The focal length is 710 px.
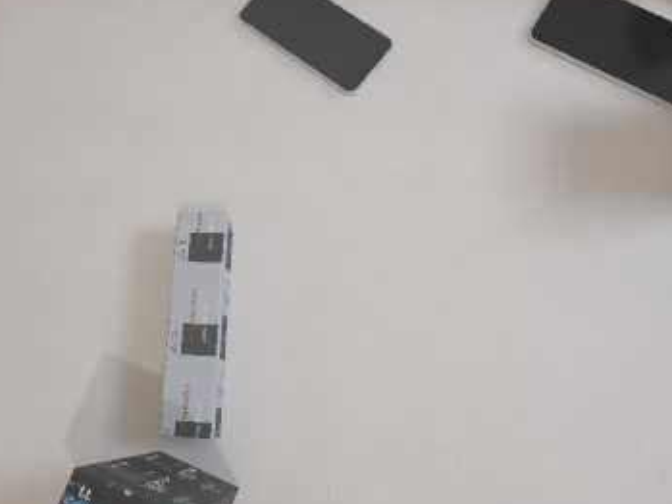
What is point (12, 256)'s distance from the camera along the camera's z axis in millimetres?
625

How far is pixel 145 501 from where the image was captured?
0.394 meters

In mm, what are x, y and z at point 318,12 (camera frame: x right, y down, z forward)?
(-17, -228, 665)

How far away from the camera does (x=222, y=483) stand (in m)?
0.561

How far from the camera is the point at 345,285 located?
61.5 centimetres

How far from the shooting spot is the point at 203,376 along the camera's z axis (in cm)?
55.5

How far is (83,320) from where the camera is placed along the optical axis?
61.1 centimetres

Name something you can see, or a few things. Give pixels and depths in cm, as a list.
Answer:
- phone (316, 33): 66.0 cm

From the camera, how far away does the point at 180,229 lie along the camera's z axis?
582 mm

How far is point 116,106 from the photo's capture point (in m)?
0.656
